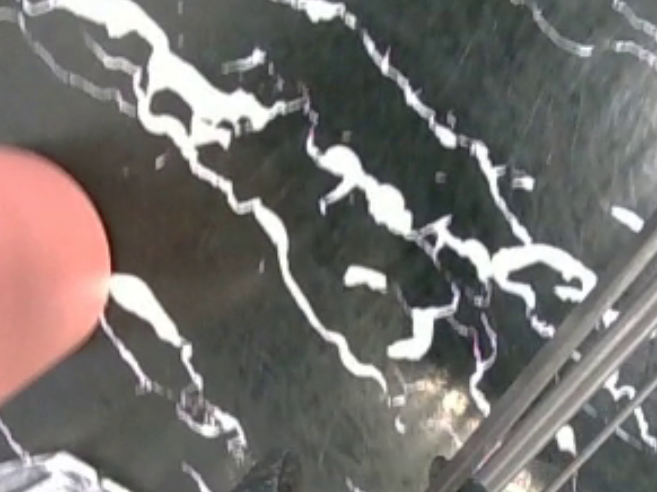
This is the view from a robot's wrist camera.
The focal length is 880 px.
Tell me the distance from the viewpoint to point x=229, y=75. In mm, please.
237

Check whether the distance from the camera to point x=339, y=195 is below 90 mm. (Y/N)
N

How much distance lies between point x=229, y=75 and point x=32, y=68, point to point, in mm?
55

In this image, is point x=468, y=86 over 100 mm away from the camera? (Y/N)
Y

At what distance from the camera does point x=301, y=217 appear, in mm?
237

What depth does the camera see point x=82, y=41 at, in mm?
245

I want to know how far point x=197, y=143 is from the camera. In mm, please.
241

